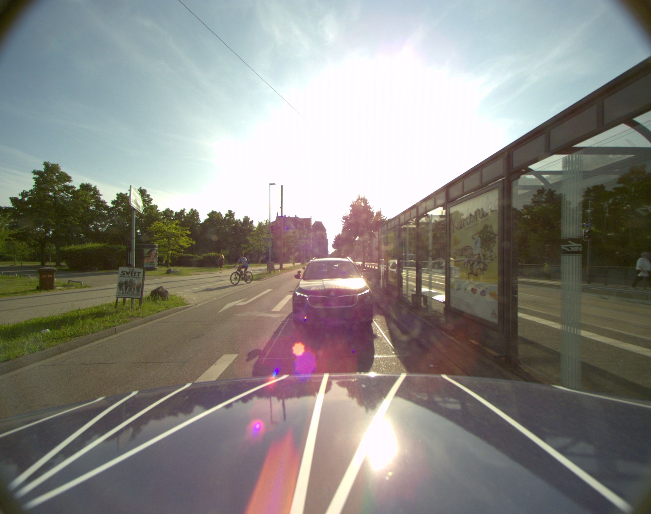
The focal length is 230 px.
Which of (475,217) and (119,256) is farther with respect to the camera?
(119,256)

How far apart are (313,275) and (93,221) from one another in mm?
48433

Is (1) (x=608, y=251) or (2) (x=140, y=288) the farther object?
(1) (x=608, y=251)

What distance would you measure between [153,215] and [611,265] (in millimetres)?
59071

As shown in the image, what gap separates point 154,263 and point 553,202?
27.2 meters

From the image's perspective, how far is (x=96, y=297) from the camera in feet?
29.0

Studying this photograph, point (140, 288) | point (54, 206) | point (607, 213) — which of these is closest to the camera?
point (140, 288)

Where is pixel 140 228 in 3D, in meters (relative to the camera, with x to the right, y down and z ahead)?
(-31.12, -5.23, 38.12)

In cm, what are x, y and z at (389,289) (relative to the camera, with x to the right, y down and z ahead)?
(218, 103, 792)

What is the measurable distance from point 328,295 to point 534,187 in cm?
342

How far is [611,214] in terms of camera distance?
1923 centimetres

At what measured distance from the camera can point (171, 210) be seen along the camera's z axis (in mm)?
44168

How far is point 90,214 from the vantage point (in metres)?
33.8

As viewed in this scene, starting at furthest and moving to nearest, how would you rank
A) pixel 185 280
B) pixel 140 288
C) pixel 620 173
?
1. pixel 185 280
2. pixel 140 288
3. pixel 620 173

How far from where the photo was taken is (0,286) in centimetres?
1196

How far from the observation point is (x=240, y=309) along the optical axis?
305 inches

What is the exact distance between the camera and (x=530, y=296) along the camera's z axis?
10409 mm

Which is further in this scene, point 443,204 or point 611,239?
point 611,239

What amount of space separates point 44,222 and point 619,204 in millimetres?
58626

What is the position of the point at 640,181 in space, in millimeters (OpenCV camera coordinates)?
(3897, -968, 2843)

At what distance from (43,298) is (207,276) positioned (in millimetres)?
9701

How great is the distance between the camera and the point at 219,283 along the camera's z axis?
14.0m

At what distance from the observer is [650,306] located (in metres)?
7.83
